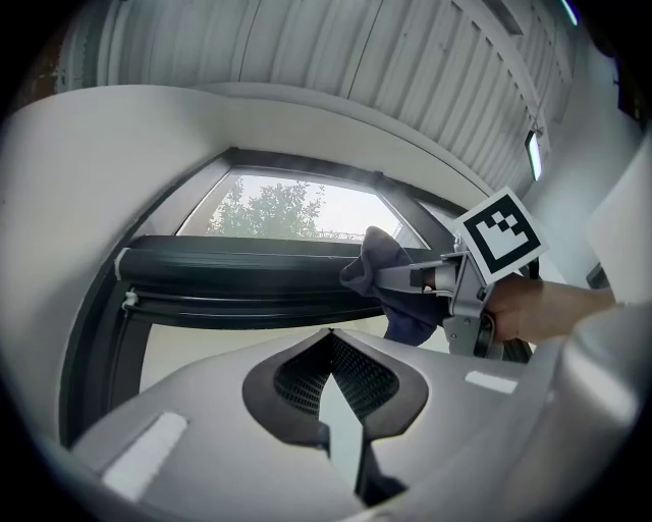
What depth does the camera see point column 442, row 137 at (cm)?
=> 101.9 centimeters.
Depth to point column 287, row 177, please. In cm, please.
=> 87.1 centimeters.
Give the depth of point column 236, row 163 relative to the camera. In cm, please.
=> 73.2 centimeters.
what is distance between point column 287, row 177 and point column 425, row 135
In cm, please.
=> 126.9 centimeters.
